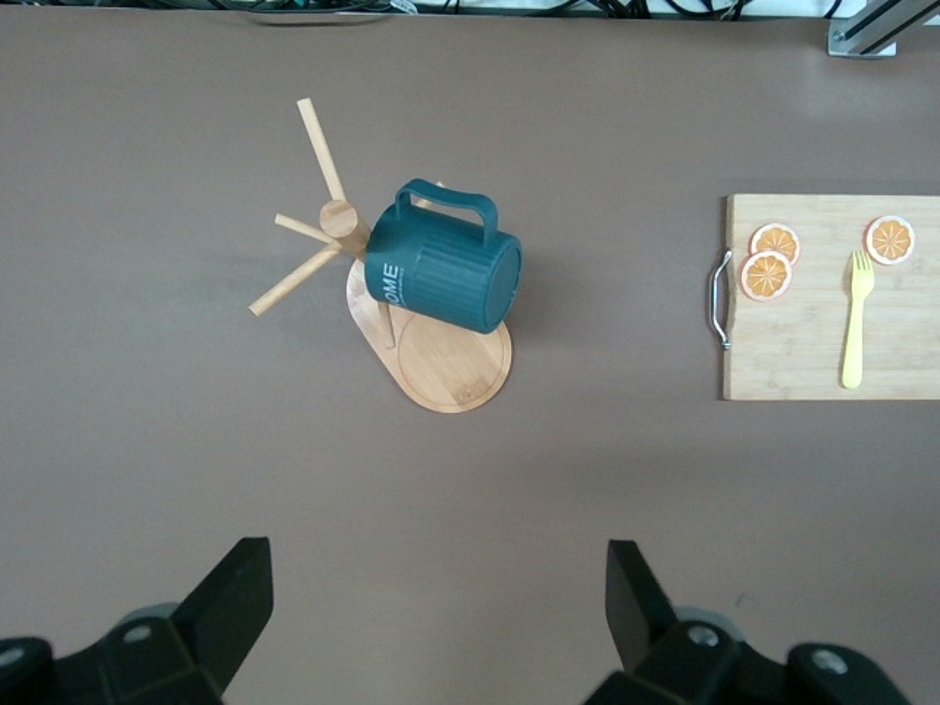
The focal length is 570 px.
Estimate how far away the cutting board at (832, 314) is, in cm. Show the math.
Physical span ≈ 23.5 cm
Endpoints: (832, 196), (832, 398)
Span in pixels = 398 - 196 = 202 px
Depth = focal length · physical span / span in pixels = 570 · 23.5 / 202 = 66.3 cm
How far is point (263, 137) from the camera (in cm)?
63.9
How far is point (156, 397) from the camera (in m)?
0.645
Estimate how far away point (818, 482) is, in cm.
68.2
